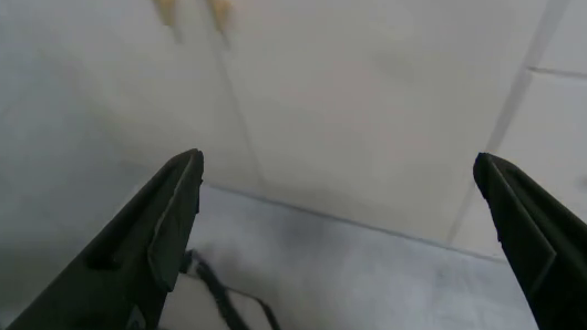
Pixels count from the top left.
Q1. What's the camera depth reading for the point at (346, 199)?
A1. 65.2 cm.

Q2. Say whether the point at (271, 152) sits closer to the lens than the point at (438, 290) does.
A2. Yes.

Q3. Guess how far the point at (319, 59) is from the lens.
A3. 42.4 cm.

